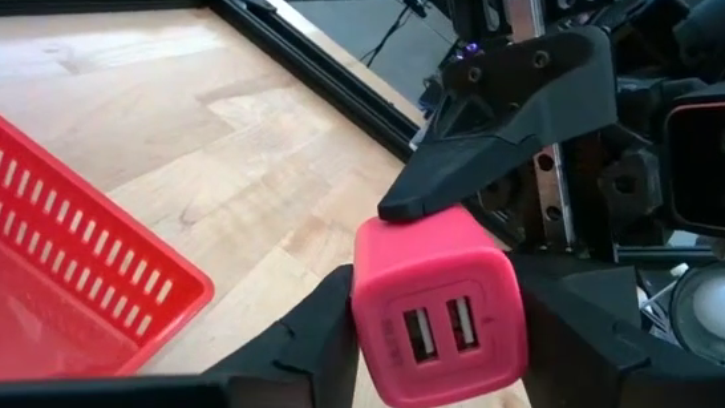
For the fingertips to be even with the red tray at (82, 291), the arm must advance 7.7cm.
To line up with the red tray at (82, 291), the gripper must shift left.
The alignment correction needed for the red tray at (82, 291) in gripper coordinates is 15.5cm to the left and 5.1cm down.
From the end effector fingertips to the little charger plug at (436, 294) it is 2.8cm.
